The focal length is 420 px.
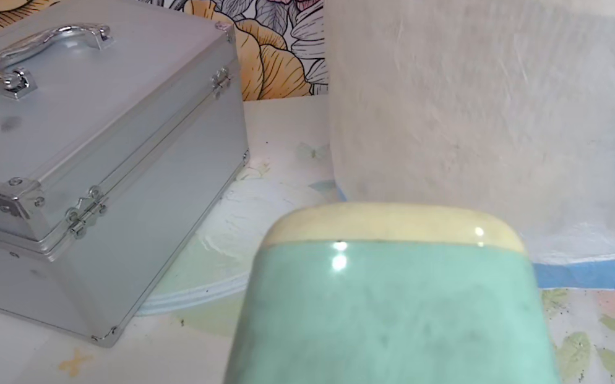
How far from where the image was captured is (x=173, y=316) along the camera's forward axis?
40.0cm

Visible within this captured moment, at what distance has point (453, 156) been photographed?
264 mm

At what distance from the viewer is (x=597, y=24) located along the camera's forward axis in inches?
7.09

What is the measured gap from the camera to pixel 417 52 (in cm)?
24.6

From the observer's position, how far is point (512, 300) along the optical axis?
6.3 centimetres

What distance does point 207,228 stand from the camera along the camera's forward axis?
18.62 inches

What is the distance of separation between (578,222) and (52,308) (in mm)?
395

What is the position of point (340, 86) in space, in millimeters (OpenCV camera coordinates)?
(28, -75, 324)

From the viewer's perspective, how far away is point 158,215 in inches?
15.81

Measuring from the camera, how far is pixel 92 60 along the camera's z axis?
1.261 feet

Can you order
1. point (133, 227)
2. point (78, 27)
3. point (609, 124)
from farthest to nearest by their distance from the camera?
point (78, 27) → point (133, 227) → point (609, 124)

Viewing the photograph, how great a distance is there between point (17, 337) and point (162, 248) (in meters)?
0.123

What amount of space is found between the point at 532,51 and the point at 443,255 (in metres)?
0.182

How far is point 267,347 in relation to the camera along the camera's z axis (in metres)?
0.063

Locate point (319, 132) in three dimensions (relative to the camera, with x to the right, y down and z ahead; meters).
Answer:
(0.021, -0.077, 0.589)

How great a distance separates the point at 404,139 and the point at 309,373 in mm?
243

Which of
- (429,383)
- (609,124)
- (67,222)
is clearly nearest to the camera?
(429,383)

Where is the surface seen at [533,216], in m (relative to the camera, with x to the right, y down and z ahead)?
(0.155, 0.016, 0.261)

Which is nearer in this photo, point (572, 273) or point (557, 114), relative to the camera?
point (557, 114)

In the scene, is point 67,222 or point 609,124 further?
point 67,222

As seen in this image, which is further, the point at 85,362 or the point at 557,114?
the point at 85,362

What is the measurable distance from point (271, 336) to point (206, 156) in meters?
0.402

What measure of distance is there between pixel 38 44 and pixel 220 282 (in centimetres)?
23.3
